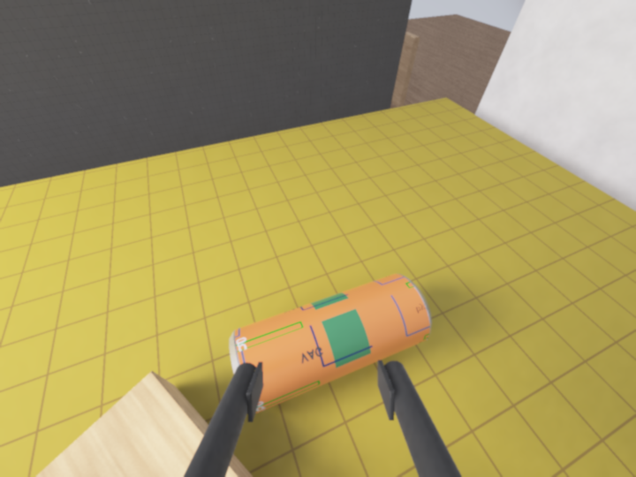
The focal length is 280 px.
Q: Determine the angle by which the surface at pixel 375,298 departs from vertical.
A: 80 deg.
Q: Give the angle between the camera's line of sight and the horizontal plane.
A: 49 deg.
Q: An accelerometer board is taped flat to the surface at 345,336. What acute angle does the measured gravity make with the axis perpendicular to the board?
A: 27 deg.
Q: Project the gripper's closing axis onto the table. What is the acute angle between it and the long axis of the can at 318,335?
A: 21 deg.
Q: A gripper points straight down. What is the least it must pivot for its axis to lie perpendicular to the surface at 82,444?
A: 0 deg.
